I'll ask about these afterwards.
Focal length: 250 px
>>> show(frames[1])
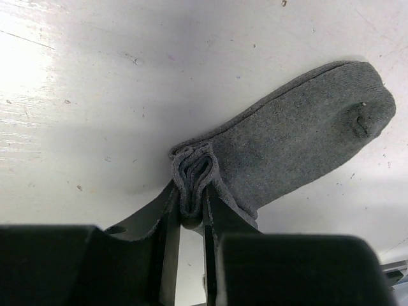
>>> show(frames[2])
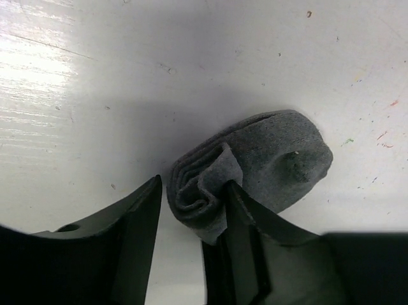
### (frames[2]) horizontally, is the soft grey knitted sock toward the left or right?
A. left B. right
B.

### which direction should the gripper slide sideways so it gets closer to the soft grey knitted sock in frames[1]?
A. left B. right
B.

